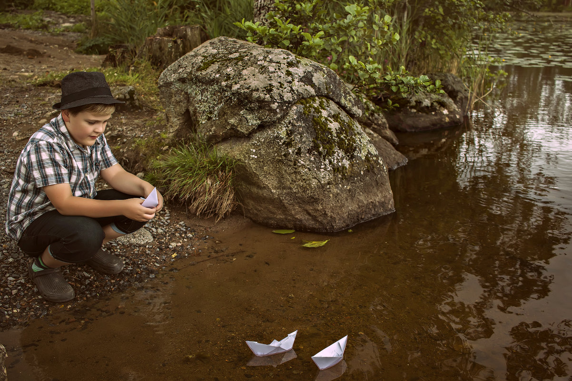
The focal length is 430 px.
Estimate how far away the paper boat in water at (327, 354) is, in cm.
244.1
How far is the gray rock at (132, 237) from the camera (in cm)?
374.2
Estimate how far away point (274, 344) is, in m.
2.525
